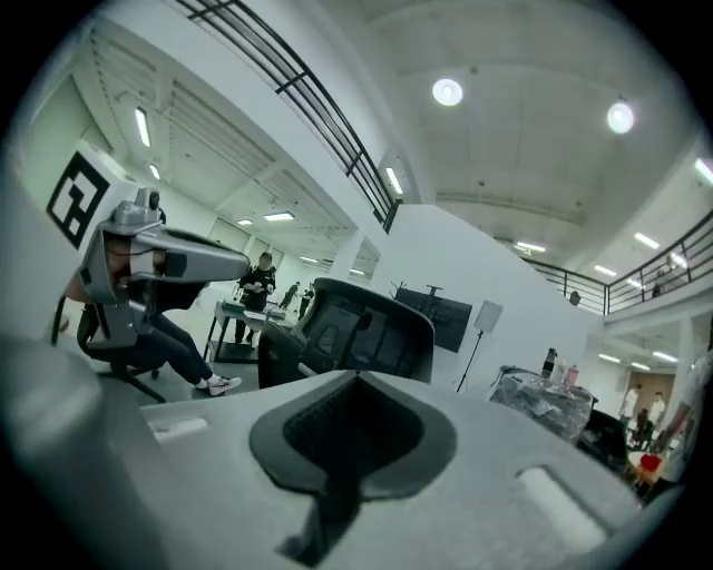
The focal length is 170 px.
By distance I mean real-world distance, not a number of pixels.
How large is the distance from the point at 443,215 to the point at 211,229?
679.7cm

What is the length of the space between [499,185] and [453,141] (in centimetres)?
195.8

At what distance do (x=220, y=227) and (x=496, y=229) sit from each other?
399.87 inches

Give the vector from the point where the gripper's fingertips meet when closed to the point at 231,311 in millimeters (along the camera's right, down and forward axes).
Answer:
(-1356, 239, 1421)

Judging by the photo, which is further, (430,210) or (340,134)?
(430,210)

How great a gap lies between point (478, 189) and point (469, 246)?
367.8 cm

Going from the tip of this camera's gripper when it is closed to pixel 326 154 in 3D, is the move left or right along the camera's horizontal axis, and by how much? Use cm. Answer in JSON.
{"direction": "left", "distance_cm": 39.4}

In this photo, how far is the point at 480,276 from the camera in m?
2.273

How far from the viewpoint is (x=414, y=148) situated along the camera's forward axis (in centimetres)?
355.4

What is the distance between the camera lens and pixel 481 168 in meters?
3.645

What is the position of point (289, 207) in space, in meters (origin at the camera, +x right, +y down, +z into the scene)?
(-1.454, -1.586, 3.168)

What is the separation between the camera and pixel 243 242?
5393 millimetres

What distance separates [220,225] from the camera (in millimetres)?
4628

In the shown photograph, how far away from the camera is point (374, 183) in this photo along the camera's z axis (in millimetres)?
2891

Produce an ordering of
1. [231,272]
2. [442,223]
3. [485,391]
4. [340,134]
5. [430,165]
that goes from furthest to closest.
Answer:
[430,165] → [442,223] → [340,134] → [485,391] → [231,272]

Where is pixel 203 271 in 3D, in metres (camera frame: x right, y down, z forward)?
(-0.114, -0.009, 0.097)

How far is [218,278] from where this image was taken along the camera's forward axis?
111mm

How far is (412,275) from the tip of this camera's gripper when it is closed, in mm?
2866

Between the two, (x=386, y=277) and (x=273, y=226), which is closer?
(x=386, y=277)

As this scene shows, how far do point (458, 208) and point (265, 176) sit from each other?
6.262 meters

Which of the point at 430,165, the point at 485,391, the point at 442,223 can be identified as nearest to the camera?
the point at 485,391

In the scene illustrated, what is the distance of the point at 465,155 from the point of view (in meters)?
3.549

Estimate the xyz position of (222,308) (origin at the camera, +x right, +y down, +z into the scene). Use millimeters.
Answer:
(-1424, 262, 1457)

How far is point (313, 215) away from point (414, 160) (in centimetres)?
303.0

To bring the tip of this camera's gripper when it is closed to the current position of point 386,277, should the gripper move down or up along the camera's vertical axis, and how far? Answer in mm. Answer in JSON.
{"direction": "up", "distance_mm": 165}

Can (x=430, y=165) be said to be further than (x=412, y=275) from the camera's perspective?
Yes

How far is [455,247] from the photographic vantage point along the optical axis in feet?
8.556
